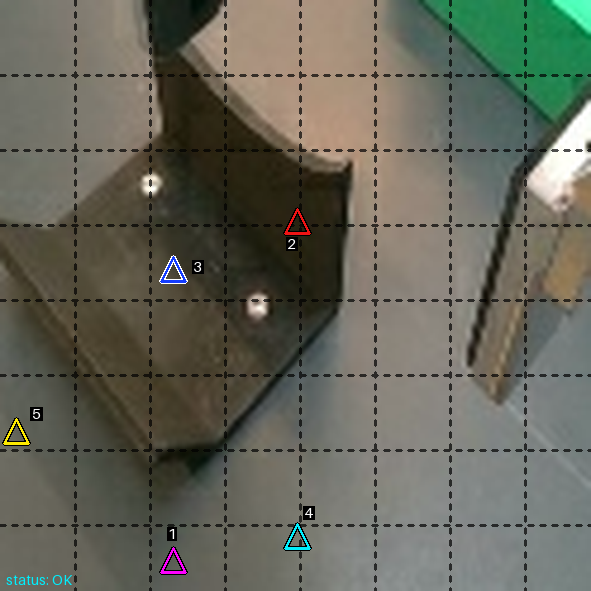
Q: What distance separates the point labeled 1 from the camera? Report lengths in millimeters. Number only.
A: 293
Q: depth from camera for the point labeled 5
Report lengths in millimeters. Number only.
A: 316
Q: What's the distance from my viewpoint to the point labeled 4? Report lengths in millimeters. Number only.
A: 297
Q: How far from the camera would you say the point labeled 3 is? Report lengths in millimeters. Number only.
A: 345
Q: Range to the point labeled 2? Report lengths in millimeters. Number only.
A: 322
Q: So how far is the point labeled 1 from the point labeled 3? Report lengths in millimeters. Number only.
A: 103
